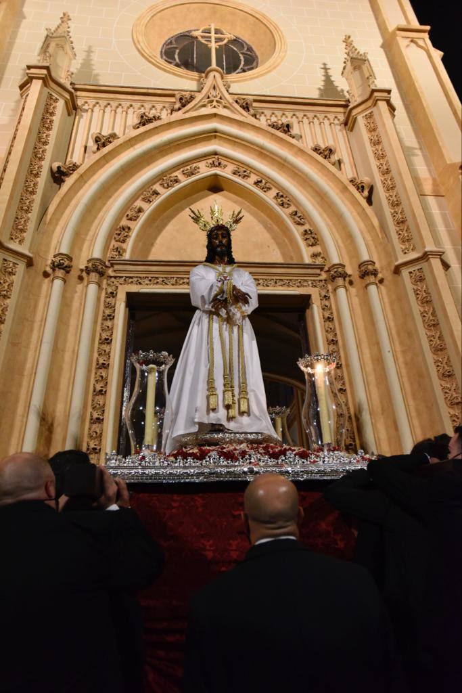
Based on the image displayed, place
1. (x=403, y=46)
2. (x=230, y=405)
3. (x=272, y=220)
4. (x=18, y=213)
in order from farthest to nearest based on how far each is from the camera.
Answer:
(x=403, y=46) → (x=272, y=220) → (x=18, y=213) → (x=230, y=405)

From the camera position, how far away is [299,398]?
30.7 feet

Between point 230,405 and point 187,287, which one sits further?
point 187,287

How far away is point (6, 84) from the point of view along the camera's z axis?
27.2 feet

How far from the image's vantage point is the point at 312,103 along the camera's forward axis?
28.5 feet

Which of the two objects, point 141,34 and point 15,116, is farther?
point 141,34

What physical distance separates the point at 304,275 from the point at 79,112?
15.7ft

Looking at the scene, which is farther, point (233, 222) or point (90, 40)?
point (90, 40)

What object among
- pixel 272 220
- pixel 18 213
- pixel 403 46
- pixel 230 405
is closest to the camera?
pixel 230 405

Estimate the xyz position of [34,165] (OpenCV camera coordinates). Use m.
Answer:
(-2.72, -2.51, 6.71)

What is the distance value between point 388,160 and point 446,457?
20.2 feet

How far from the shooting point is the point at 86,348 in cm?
586

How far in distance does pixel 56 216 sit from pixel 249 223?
9.66 ft

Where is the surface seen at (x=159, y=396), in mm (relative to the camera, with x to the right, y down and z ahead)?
(-636, 447, 4297)

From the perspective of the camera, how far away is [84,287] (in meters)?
6.38

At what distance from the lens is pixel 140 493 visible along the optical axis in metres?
3.04

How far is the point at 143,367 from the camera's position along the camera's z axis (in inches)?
164

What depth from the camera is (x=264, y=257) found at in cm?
743

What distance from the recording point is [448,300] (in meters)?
5.86

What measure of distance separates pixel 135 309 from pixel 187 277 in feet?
2.96

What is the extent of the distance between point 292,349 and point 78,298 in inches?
180

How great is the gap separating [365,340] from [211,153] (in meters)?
4.14

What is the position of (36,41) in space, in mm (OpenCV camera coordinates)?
(-3637, -5708, 9070)
